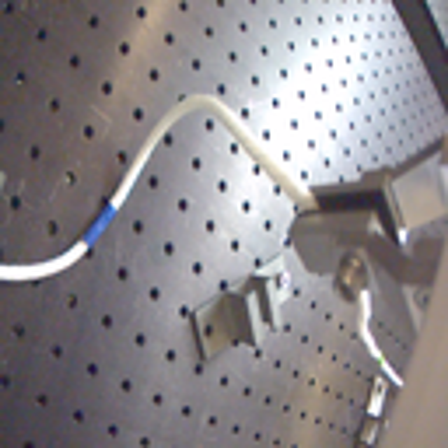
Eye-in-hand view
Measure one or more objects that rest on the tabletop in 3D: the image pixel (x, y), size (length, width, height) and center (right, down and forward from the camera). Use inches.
1. metal bracket: [250, 306]; [3.6, 1.4, 1.1]; [0.9, 1.9, 10.5] in

